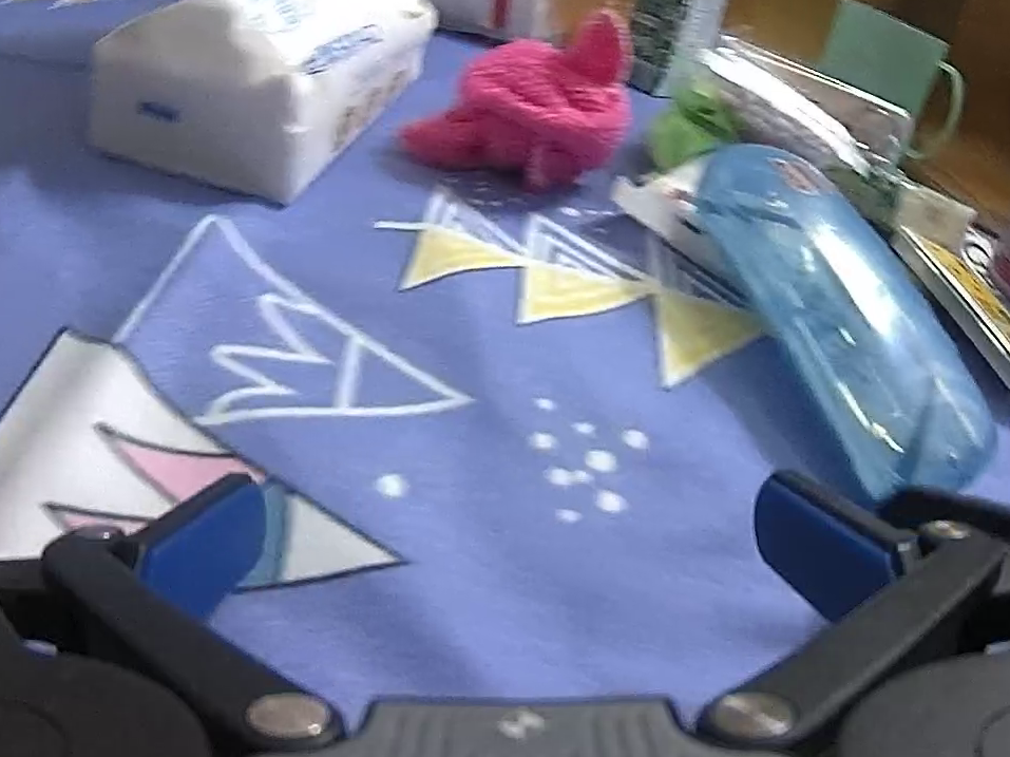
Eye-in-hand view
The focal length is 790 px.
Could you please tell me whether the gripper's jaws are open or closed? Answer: They are open.
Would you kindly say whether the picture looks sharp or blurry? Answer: It looks somewhat blurry.
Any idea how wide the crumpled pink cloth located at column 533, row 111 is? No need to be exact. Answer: 6cm
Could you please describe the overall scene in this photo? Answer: A gripper with two dark arms and blue pads is held over a blue-purple cloth printed with triangles and white dots. A white package, a bunched-up pink cloth and a translucent blue case lie on the cloth. More items, including something bright green and a light green mug-like object, are crowded together at the upper right.
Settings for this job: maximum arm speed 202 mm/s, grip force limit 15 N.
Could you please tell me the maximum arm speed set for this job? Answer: 202 mm/s
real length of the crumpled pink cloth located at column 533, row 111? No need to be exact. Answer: 9cm
